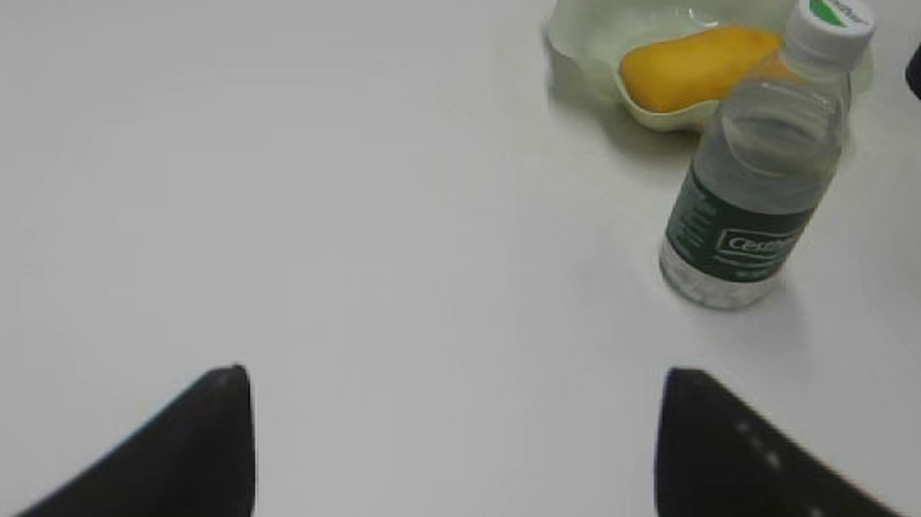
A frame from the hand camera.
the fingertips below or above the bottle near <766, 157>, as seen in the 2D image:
below
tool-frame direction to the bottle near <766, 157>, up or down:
down
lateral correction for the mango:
137 millimeters right
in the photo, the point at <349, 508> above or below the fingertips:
below
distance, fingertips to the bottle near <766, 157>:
288 millimeters
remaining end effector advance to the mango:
399 millimeters
